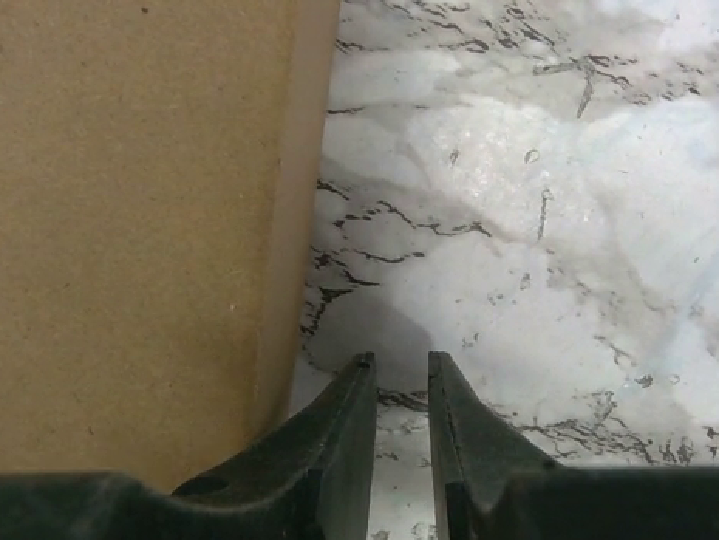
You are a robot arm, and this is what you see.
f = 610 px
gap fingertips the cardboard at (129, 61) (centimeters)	9.0
